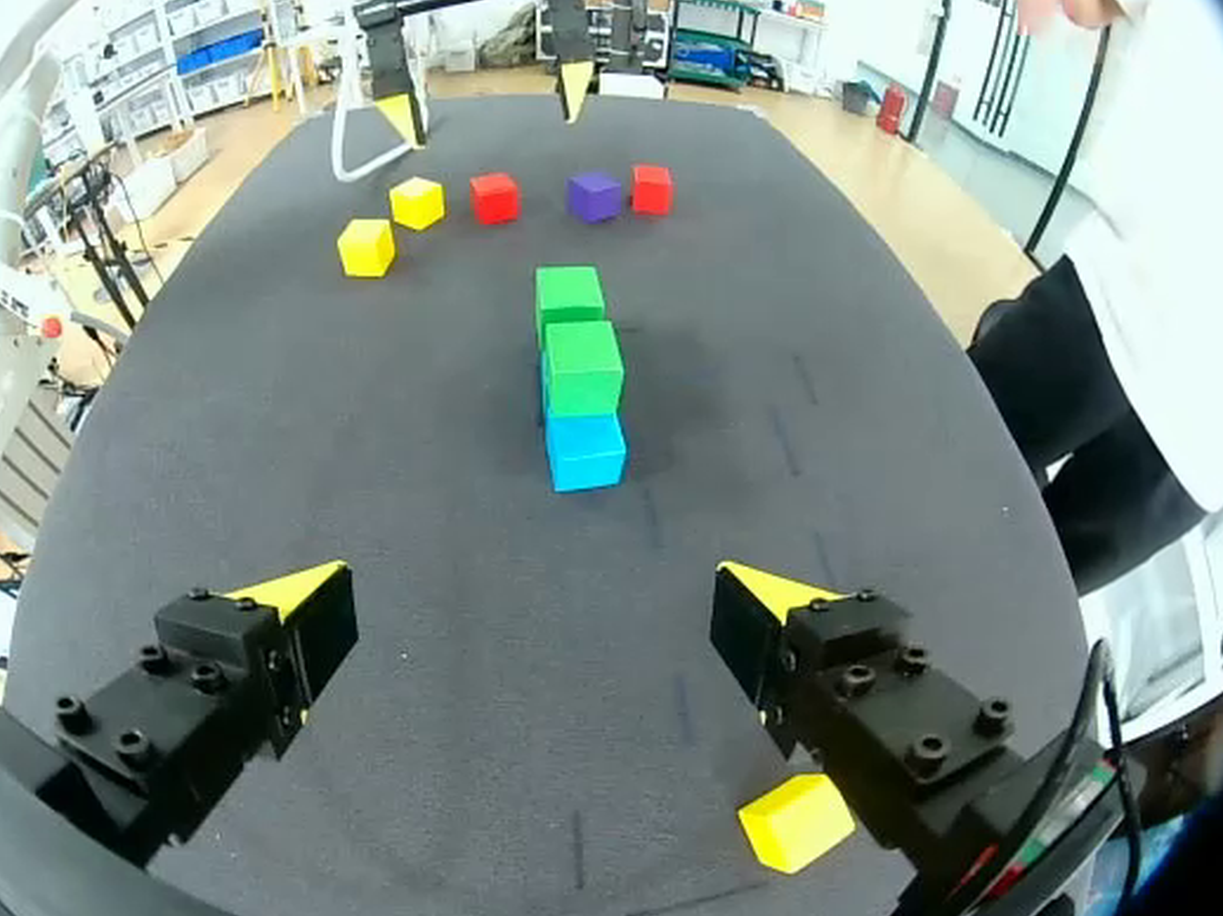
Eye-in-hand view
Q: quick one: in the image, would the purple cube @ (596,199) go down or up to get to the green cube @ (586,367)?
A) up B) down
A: B)
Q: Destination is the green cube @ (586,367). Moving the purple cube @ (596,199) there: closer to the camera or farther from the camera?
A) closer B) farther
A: A)
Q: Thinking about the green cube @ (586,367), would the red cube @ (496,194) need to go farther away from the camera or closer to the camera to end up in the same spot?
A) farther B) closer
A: B)
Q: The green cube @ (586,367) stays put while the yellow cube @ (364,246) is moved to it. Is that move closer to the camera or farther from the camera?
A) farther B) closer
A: B)
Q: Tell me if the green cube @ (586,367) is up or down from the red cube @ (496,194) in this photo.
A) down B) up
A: A)
